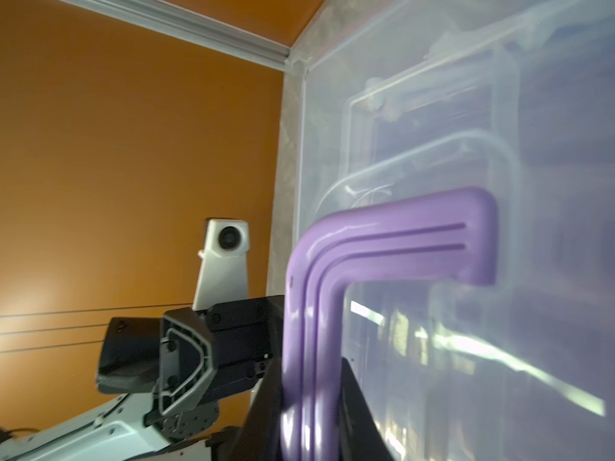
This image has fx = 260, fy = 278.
Tell me if the purple handle located at (388, 239) is farther away than pixel (408, 27). Yes or no?
Answer:
no
how far away is pixel (420, 273) from the camera in this shot
(Unit: metres) Answer in a sentence.
Answer:
I'd estimate 0.061m.
How far is pixel (76, 446) from where the picture was taken? (Unit: metres) Tell me briefly.
Answer:
0.281m.
Give the depth of pixel (25, 154) relative to the camera. (Unit: metres) Answer in a sentence.
Answer:
I'd say 0.524m.
Estimate depth: pixel (346, 239). (Unit: metres) Tell me briefly.
Answer:
0.067m, roughly.
Pixel (129, 20) and pixel (569, 69): which one is nearer to the camera? Tell me briefly.
Answer:
Pixel (569, 69), I think.
Estimate the distance that separates the purple handle located at (388, 239) and pixel (25, 154). (Unit: metres) Tell me briefly.
Answer:
approx 0.762m
